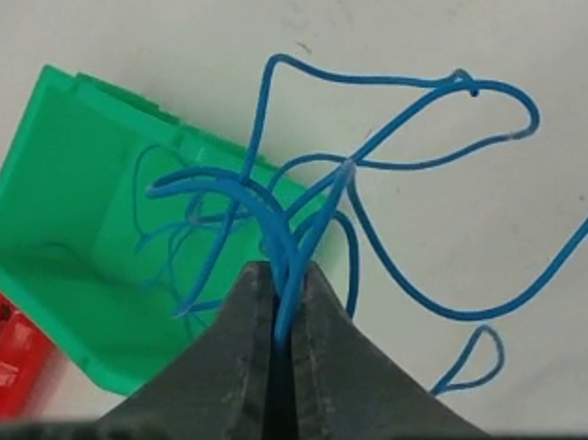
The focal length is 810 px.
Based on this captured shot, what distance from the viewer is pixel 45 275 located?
0.446 metres

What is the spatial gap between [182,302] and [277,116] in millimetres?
116

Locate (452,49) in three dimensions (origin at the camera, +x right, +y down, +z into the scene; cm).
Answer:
(7.5, -8.2, 38.0)

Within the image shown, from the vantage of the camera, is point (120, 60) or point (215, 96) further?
point (120, 60)

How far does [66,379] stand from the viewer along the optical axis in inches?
19.73

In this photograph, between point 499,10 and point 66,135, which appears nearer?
point 499,10

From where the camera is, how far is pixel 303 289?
0.124m

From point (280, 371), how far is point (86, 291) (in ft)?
1.210

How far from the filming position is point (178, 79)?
1.610 ft

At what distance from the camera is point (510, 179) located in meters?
0.351

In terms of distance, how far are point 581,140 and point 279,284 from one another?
0.246 metres

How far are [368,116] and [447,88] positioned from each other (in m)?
0.047

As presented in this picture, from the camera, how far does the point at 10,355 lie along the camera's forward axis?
0.474 metres

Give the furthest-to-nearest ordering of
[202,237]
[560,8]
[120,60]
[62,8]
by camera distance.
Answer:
1. [62,8]
2. [120,60]
3. [202,237]
4. [560,8]

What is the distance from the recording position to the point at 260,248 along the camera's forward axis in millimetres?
422

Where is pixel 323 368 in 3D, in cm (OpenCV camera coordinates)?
(0.3, 1.7, 9.2)

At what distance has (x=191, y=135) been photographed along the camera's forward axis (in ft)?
1.188

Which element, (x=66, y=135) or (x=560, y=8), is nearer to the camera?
(x=560, y=8)

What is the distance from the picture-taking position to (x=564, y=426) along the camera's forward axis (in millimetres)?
321

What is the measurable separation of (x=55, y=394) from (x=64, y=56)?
23.3cm

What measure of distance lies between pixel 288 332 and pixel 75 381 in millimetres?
420

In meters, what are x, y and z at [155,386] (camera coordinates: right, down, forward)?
(-0.015, 0.018, 0.088)

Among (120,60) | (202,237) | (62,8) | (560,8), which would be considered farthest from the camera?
(62,8)
